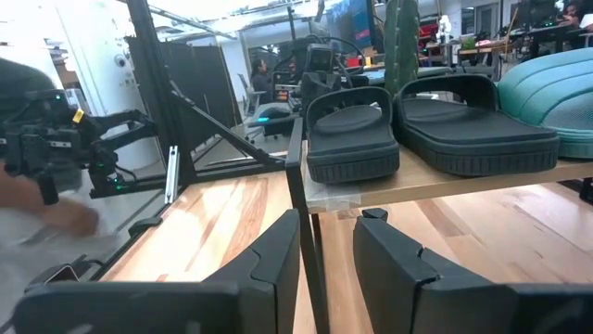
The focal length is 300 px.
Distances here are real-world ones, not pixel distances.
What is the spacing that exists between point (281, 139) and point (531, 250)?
915mm

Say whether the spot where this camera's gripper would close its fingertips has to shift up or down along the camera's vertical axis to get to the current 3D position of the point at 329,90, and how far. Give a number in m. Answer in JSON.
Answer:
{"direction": "up", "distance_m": 0.156}

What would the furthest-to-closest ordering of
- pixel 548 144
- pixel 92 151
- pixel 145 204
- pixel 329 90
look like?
pixel 92 151 → pixel 145 204 → pixel 329 90 → pixel 548 144

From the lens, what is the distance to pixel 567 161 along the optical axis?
21.4cm

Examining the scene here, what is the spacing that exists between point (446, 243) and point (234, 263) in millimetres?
383

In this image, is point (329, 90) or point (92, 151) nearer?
point (329, 90)

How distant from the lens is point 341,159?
0.231 m

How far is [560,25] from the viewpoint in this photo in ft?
11.309

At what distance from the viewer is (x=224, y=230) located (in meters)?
0.517

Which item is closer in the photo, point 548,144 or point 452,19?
point 548,144

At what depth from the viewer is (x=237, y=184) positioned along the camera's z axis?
2.356 feet

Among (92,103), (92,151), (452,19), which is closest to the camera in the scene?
(92,151)

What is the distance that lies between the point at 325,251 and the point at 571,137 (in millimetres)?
286

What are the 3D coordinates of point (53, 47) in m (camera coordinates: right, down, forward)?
(-2.718, -1.359, 3.314)

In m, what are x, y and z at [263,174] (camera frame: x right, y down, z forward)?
(-0.085, 0.012, 0.750)

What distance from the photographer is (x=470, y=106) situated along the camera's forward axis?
0.302 metres

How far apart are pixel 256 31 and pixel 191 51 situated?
1.093 meters

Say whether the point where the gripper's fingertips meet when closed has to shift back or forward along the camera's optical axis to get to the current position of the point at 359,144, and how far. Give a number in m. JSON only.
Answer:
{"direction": "forward", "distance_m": 0.126}

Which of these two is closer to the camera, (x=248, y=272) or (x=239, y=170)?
(x=248, y=272)

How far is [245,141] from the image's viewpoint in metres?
0.751

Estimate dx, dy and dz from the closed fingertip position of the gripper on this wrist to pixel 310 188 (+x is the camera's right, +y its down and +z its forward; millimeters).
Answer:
(0, -3, 135)

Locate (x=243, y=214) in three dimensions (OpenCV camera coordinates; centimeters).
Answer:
(-10.2, 8.3, 56.2)

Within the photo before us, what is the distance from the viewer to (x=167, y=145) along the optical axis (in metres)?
0.758

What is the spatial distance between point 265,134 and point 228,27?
3.764 metres

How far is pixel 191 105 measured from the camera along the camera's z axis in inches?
28.40

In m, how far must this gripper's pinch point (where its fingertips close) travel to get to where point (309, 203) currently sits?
0.118

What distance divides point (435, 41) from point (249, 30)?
8.944ft
